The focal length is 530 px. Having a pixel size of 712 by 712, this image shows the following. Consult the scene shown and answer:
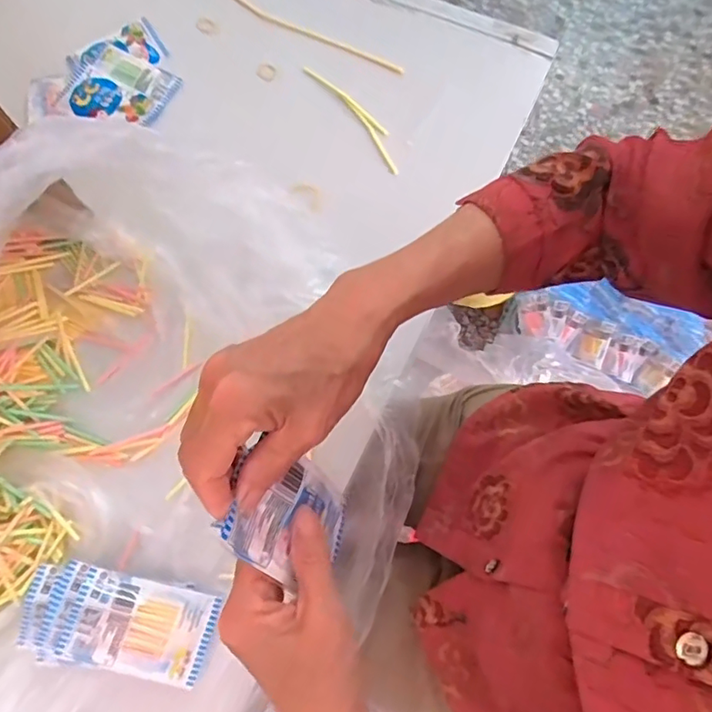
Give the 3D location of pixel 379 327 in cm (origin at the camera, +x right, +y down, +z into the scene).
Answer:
(1.2, -1.4, 27.2)

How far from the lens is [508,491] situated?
0.451m

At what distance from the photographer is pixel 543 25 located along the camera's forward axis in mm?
1833

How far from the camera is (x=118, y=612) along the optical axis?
39.8 centimetres

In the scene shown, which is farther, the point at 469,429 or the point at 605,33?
the point at 605,33

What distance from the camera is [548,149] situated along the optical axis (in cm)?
151.9

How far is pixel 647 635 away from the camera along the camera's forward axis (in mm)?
256

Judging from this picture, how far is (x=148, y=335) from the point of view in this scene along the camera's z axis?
500 millimetres

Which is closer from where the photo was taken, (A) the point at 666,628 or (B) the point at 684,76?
(A) the point at 666,628

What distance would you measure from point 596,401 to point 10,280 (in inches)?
21.84

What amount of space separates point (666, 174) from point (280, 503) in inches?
10.94

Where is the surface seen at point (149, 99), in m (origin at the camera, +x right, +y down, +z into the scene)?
(-0.231, -0.288, 0.595)

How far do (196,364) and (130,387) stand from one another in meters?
0.064

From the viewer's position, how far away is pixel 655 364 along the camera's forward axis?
40.79 inches

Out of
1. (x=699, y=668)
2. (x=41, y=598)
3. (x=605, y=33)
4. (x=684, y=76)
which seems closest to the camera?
(x=699, y=668)

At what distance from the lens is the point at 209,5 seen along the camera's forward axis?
0.635 m

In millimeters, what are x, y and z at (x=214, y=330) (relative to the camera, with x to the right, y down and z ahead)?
(-131, -24, 493)

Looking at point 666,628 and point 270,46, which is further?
point 270,46

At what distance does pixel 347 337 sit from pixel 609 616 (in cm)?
19.6

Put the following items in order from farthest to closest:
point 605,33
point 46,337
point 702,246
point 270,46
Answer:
point 605,33 → point 270,46 → point 46,337 → point 702,246

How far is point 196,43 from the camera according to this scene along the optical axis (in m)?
0.635

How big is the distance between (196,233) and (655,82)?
173.3cm

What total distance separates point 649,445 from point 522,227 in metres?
0.140
